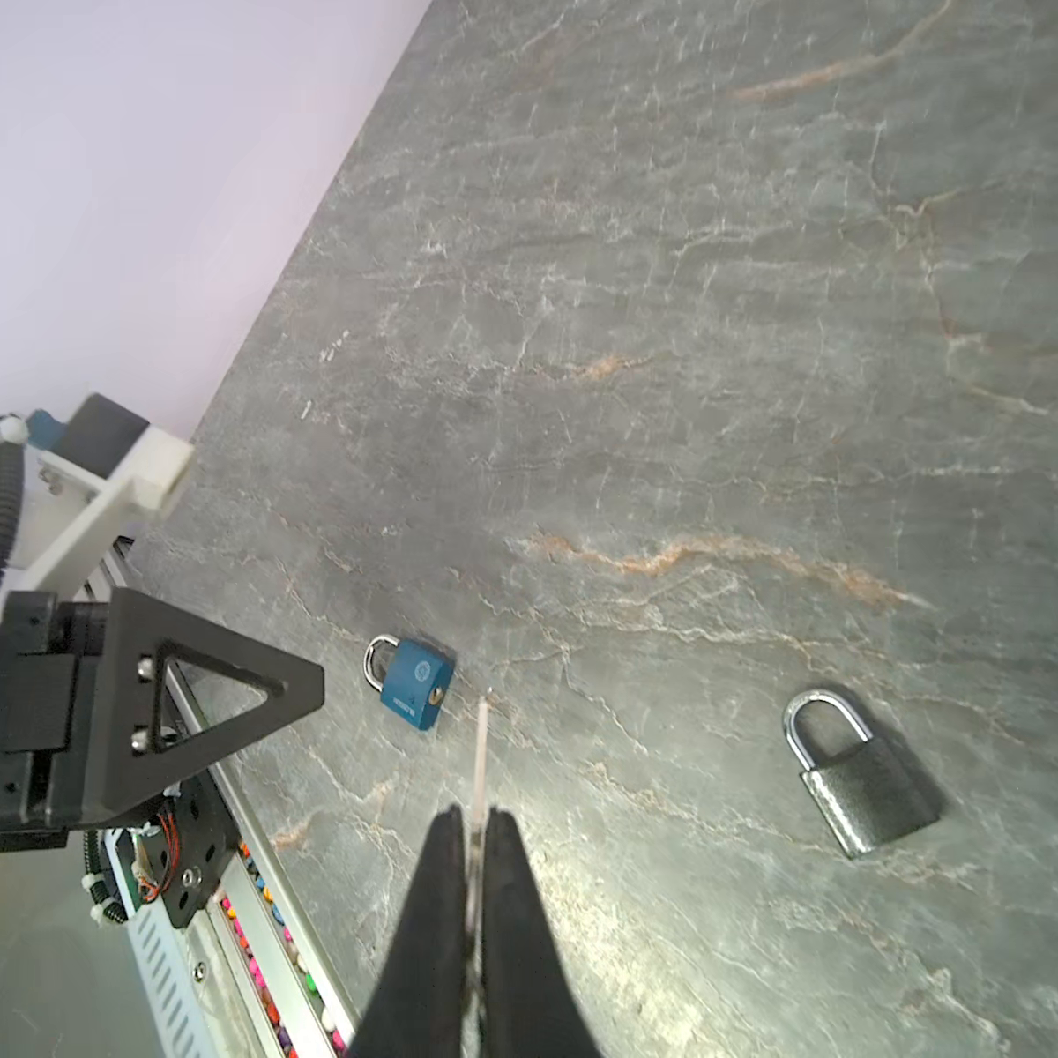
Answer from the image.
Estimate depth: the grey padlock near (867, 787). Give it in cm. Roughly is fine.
21
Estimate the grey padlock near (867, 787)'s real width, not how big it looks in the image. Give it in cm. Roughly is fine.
3
